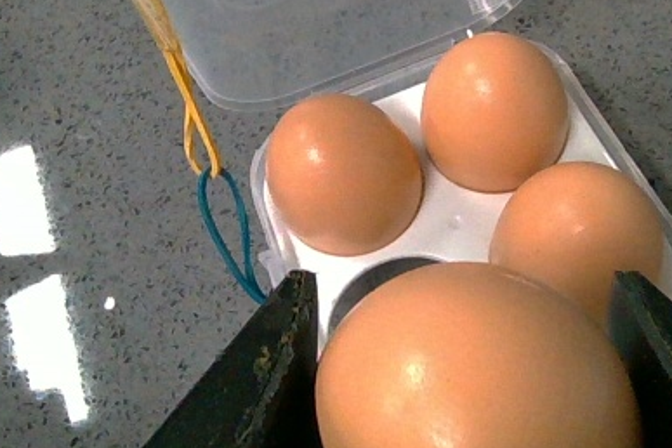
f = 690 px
Determine whether the top egg at pixel x=497, y=101 is wider than 6 cm. no
